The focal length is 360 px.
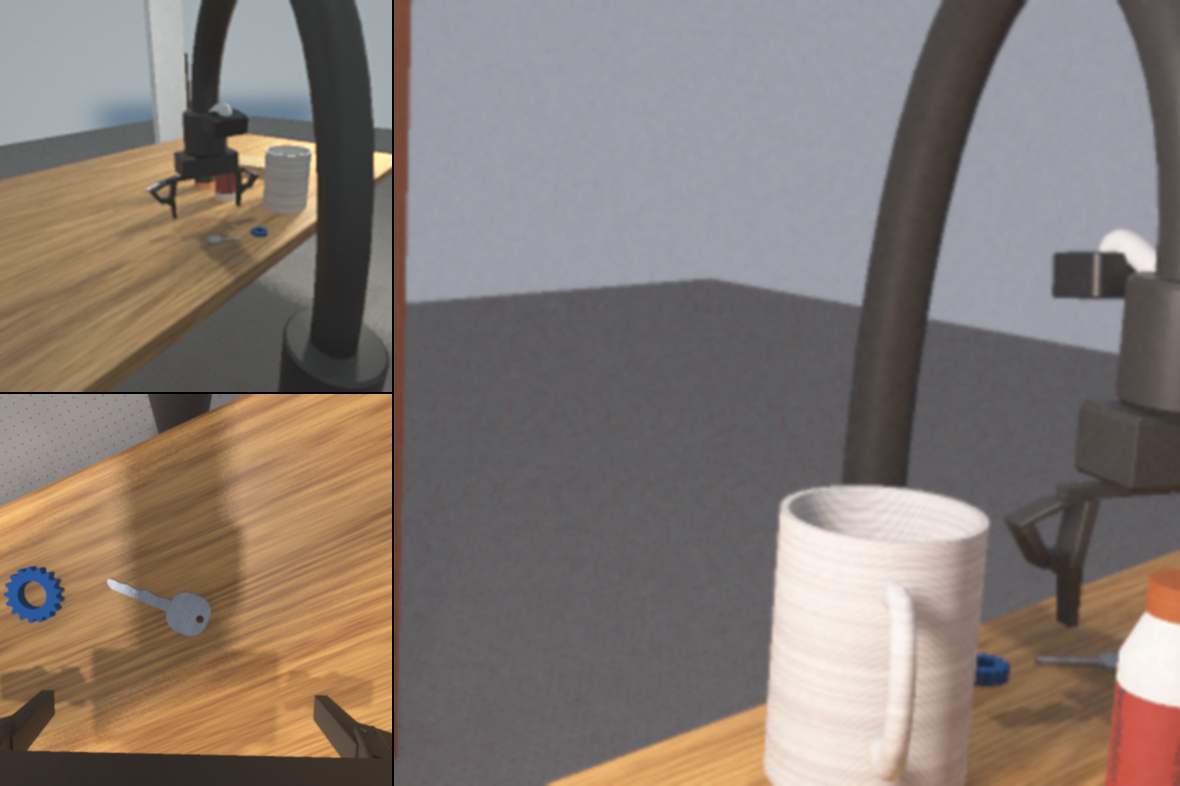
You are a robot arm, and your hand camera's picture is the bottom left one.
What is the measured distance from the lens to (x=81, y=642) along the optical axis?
18.0 cm

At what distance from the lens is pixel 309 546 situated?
176mm

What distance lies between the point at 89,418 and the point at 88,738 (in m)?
0.755

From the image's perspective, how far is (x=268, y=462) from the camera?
17.0 cm

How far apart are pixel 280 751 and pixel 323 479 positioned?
0.140 meters

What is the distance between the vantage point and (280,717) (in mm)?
188

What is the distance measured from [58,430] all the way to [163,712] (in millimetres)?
769

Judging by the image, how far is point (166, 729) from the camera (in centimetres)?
18.8

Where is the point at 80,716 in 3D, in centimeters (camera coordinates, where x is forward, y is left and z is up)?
(18.6, 6.1, -6.7)

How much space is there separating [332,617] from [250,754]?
8.4 centimetres

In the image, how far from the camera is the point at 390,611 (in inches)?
7.15

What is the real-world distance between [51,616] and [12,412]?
2.575 feet

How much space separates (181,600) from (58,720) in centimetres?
9.3

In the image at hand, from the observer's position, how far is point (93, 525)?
172 millimetres

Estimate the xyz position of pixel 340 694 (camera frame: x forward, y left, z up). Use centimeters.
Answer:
(18.7, -7.4, -5.4)

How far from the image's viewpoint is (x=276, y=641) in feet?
0.598

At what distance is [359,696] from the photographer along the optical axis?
188 millimetres

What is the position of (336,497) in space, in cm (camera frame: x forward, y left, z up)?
(17.3, -6.7, 4.4)

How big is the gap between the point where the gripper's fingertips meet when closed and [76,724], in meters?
0.076
